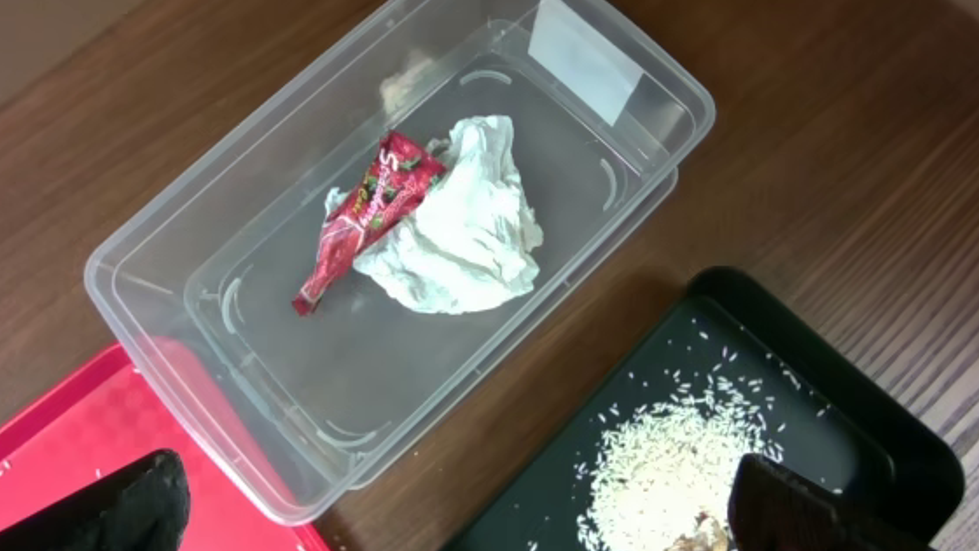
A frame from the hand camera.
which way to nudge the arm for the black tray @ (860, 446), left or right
right
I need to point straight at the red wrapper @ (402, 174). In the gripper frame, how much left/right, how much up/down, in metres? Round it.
left: 0.04 m; down: 0.03 m
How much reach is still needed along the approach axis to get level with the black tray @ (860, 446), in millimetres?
212 mm
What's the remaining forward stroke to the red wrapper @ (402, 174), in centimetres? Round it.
30 cm
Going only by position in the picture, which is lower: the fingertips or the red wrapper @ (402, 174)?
the fingertips
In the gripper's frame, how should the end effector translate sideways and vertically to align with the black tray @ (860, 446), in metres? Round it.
right: 0.26 m; down: 0.18 m
